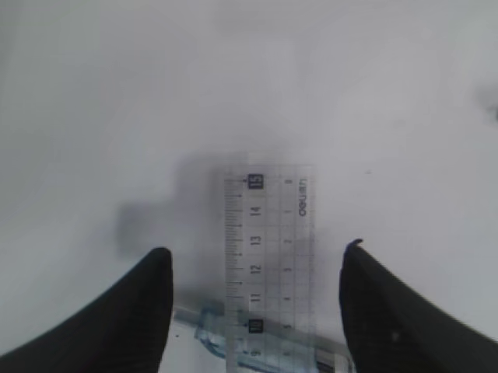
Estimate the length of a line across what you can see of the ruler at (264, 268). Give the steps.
Actual size: about 3.1 cm
Edges: (226, 269), (313, 268)
Apparent size = sqrt((313 - 226)^2 + (269 - 268)^2) = 87 px
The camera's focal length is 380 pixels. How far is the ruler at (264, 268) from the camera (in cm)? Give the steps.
Depth = focal length * actual size / apparent size = 380 * 3.1 / 87 = 13.5 cm
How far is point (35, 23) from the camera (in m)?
0.129
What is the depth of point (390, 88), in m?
0.129
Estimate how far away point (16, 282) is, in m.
0.142
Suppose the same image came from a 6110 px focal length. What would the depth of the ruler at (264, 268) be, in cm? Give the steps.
Depth = focal length * actual size / apparent size = 6110 * 3.1 / 87 = 217.7 cm
